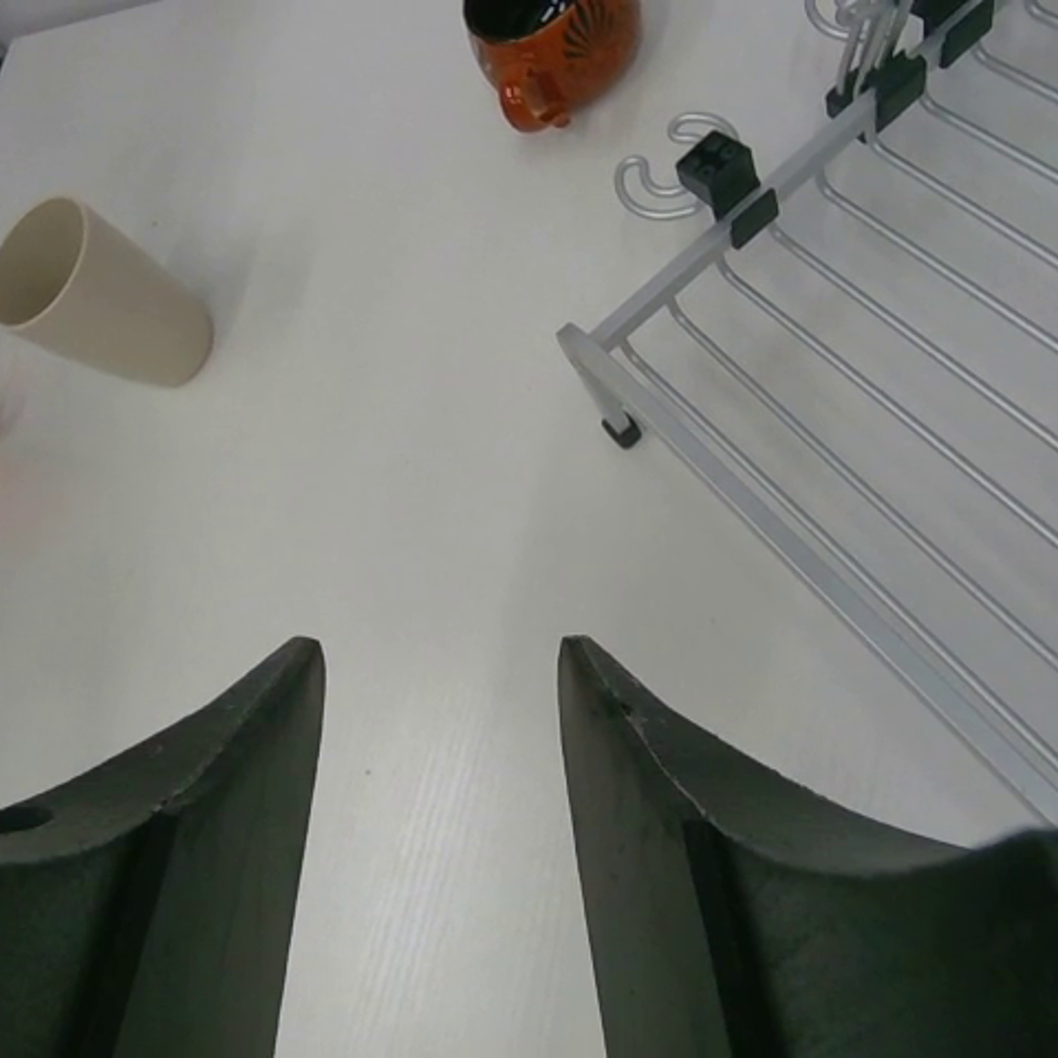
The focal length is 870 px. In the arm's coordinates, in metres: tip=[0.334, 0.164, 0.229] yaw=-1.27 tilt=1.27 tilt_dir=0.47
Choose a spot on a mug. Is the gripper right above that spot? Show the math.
Mug: at (552, 54)
Spot straight below the gripper: (704, 764)
Gap right in the image: about -0.027 m
Gap up in the image: about 0.311 m
Image right, in the arm's axes = (cos(yaw), sin(yaw)) = (cos(-1.27), sin(-1.27)) = (0.296, -0.955)
Image up, in the arm's axes = (-sin(yaw), cos(yaw)) = (0.955, 0.296)
Move = gap right * image right + gap up * image up = -0.027 * (0.296, -0.955) + 0.311 * (0.955, 0.296) = (0.289, 0.118) m
New position = tip + move = (0.334, 0.164) + (0.289, 0.118) = (0.623, 0.282) m
Length of the move = sqrt(0.289^2 + 0.118^2) = 0.312 m
Lined up (within 0.02 m)? 0.312 >= 0.02, so no
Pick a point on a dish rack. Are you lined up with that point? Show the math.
Dish rack: at (913, 380)
Spot straight below the gripper: (704, 764)
Gap right in the image: about 0.094 m
Gap up in the image: about 0.137 m
Image right, in the arm's axes = (cos(yaw), sin(yaw)) = (cos(-1.27), sin(-1.27)) = (0.296, -0.955)
Image up, in the arm's axes = (-sin(yaw), cos(yaw)) = (0.955, 0.296)
Move = gap right * image right + gap up * image up = 0.094 * (0.296, -0.955) + 0.137 * (0.955, 0.296) = (0.159, -0.049) m
New position = tip + move = (0.334, 0.164) + (0.159, -0.049) = (0.493, 0.115) m
Length of the move = sqrt(0.159^2 + (-0.049)^2) = 0.166 m
Lined up (within 0.02 m)? 0.166 >= 0.02, so no
